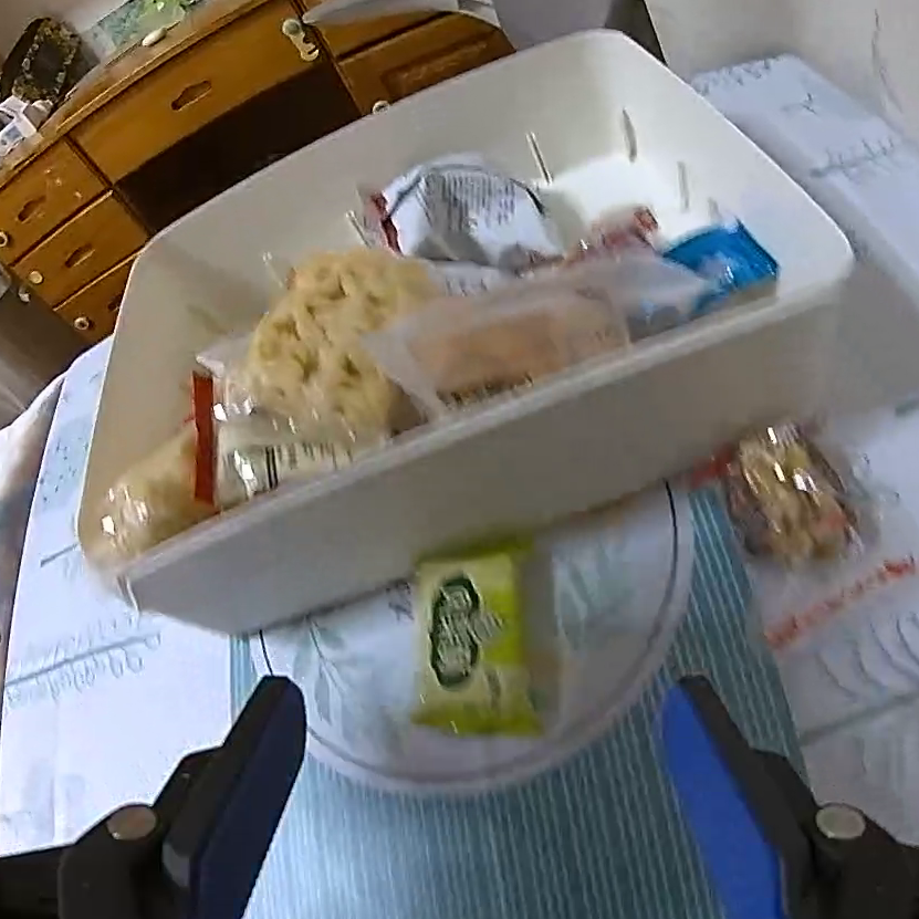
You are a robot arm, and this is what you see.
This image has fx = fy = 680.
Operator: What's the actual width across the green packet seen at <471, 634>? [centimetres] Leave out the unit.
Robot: 4.1
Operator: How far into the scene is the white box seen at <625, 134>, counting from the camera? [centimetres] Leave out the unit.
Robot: 35.4
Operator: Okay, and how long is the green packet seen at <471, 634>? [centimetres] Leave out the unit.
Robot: 6.9
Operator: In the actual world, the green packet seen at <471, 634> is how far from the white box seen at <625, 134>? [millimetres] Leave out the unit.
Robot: 304
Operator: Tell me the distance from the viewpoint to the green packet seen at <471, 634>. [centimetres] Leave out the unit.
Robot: 24.5
